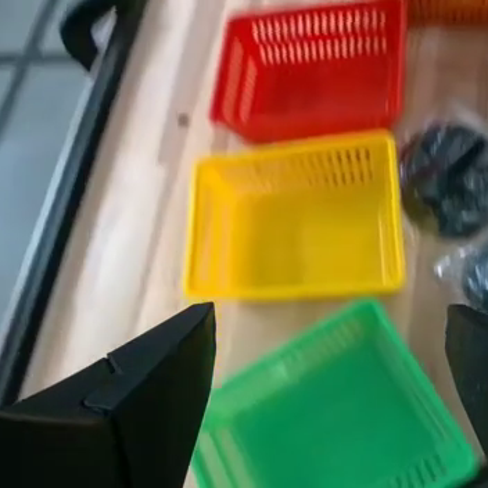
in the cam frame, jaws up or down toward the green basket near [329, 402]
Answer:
Down
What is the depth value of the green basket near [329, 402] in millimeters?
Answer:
321 mm
